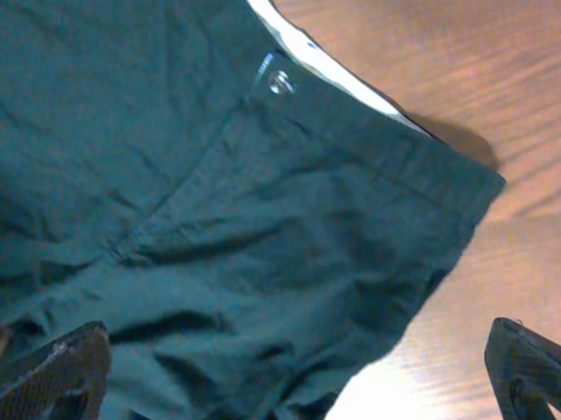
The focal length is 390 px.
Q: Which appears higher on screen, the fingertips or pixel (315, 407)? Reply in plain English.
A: In the image, the fingertips appear higher than pixel (315, 407).
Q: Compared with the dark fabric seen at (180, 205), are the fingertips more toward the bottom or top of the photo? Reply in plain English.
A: The fingertips are nearer the bottom of the photo than the dark fabric seen at (180, 205).
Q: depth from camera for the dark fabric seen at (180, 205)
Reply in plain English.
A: The dark fabric seen at (180, 205) sits about 33.0 centimetres away.
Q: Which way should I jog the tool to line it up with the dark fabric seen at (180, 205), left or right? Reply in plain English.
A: From what I can see, left.
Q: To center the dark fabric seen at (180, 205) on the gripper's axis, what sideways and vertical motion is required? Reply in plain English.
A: The in-plane displacement from the gripper axis to the dark fabric seen at (180, 205) amounts to 9.9 centimetres left and 6.1 centimetres down.
